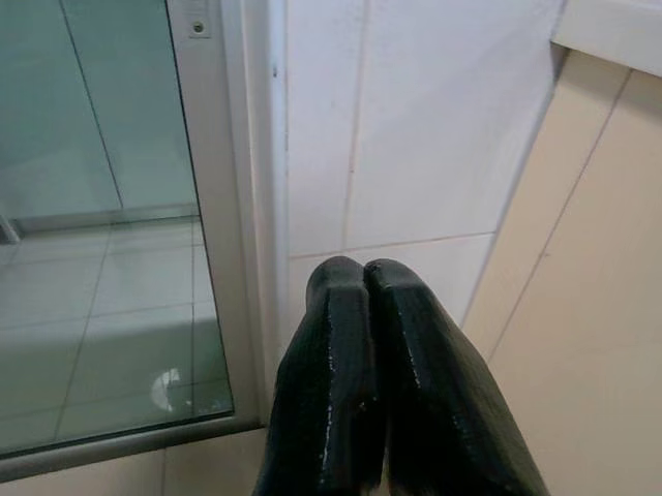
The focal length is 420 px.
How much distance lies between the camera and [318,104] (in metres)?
0.322

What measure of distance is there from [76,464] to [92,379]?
0.185m

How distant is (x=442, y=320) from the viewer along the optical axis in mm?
69

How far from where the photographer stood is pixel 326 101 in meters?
0.323

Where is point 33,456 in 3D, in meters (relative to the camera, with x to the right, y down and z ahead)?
(-0.572, 0.409, 0.806)

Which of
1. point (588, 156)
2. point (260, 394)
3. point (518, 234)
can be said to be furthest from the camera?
point (260, 394)

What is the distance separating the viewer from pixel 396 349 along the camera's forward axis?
65 mm

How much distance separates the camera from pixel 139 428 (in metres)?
0.831

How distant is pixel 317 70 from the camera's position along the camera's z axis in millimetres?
307

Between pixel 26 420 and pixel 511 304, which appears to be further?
pixel 26 420

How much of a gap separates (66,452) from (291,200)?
78.4 centimetres

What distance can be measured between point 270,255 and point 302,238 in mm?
62

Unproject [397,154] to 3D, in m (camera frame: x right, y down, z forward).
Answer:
(0.058, -0.078, 0.368)

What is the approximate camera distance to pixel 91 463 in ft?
2.609

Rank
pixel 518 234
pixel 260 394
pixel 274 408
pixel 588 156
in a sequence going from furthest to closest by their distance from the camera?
1. pixel 260 394
2. pixel 518 234
3. pixel 588 156
4. pixel 274 408

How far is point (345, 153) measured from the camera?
1.163ft

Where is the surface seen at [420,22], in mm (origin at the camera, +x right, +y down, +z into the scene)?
(65, -161, 304)

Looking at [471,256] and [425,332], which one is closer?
[425,332]

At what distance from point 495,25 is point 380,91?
101 mm

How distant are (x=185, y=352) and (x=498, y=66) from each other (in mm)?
906

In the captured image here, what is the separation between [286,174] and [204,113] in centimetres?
14.9

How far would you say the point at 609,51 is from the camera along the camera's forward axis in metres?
0.295

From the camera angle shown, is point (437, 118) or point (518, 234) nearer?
point (437, 118)
